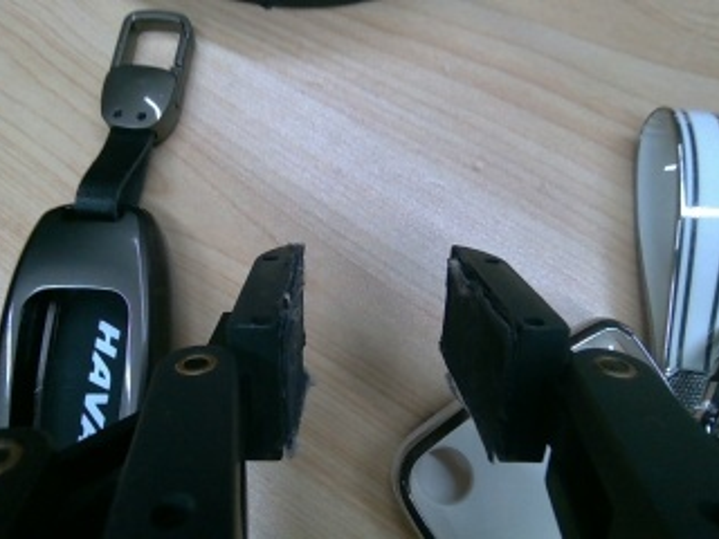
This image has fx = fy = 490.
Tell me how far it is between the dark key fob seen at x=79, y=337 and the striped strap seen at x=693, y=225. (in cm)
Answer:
15.5 centimeters
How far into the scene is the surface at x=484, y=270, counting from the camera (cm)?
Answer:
Roughly 9.0 centimeters.
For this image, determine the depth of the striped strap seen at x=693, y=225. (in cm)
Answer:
Approximately 12.6 centimeters.
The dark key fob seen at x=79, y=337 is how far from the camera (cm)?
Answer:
Estimated at 11.6 centimeters.
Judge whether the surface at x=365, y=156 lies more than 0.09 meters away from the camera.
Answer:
Yep
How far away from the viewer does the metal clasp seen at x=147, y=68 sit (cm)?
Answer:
About 13.6 centimeters from the camera.
